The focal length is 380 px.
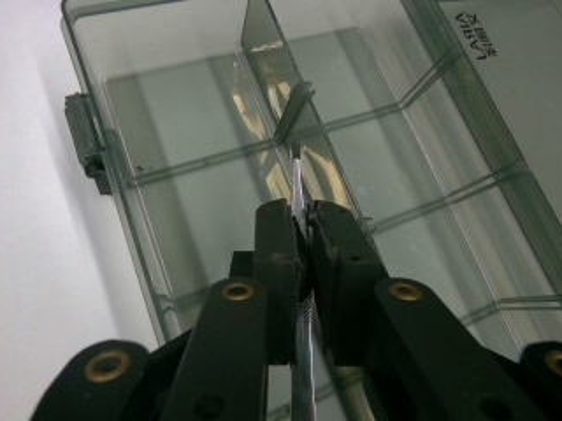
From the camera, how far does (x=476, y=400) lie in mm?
47

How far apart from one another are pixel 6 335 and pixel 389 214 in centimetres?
14.7

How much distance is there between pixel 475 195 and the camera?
15.8 cm

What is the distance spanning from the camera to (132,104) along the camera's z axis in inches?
5.97

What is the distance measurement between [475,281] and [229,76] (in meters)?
0.136

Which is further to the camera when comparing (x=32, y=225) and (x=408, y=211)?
(x=408, y=211)

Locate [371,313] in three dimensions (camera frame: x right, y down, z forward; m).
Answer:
(0.017, 0.020, 0.073)

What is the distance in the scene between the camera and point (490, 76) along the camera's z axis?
18.9 cm

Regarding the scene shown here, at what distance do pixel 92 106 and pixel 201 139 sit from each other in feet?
0.163

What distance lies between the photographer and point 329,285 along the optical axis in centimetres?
7.8

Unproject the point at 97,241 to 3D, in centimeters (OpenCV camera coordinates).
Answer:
(-6.7, 1.1, 13.6)

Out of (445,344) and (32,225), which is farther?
(32,225)

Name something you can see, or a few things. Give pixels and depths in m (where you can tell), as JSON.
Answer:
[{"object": "box", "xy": [466, 132], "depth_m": 0.153}, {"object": "thin metal rod", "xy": [297, 186]}]

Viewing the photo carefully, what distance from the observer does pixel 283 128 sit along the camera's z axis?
14.9cm

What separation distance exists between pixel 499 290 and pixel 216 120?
0.137 m

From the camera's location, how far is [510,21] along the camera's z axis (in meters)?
0.204

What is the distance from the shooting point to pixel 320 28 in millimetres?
182

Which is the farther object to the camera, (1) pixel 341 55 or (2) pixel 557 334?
(1) pixel 341 55
